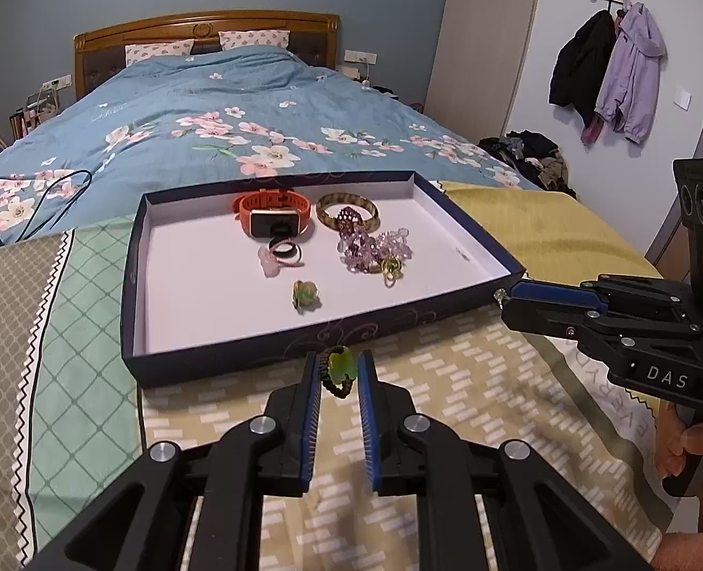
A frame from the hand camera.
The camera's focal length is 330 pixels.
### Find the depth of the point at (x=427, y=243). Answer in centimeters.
Approximately 31.4 cm.

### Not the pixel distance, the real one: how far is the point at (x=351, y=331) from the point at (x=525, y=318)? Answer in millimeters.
Best guess: 101 mm.

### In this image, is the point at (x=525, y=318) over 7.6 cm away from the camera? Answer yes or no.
Yes.

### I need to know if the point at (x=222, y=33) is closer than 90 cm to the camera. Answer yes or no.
No.

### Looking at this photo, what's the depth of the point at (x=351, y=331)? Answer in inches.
It's 7.8 in away.

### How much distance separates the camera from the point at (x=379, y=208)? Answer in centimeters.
34.9 cm from the camera.

